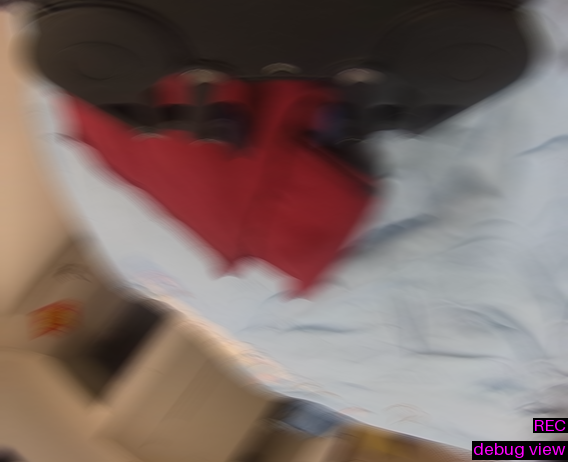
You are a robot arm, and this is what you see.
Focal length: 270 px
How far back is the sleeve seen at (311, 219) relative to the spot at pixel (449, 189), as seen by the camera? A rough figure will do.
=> 5 cm
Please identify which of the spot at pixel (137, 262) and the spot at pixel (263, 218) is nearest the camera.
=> the spot at pixel (263, 218)
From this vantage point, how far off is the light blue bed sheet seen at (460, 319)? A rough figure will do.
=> 17 cm
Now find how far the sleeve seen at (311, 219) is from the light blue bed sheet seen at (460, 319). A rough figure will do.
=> 15 cm
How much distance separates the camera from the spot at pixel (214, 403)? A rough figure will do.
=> 222 cm
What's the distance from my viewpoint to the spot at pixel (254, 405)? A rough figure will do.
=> 233 cm
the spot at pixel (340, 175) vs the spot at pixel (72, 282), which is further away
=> the spot at pixel (72, 282)
